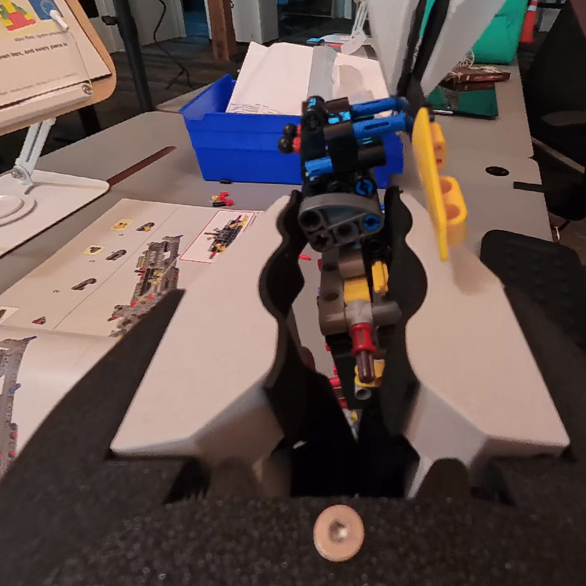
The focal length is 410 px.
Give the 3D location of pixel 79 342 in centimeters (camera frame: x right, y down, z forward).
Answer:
(-14.2, 2.9, 31.1)

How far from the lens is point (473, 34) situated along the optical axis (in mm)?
97

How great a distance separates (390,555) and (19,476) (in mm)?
53

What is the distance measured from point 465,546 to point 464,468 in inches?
0.48

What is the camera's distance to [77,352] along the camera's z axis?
0.990ft

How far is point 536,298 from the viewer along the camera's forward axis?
34.4cm

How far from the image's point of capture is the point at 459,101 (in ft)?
2.787

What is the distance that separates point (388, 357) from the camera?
82 millimetres

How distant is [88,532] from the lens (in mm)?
61

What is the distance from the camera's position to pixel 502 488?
6.0 cm

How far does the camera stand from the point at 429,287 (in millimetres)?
91

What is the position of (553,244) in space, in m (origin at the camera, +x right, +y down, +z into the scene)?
(0.283, -0.054, 0.406)

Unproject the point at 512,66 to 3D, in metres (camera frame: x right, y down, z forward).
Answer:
(0.692, -0.717, 1.133)

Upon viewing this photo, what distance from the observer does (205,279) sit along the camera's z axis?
102mm
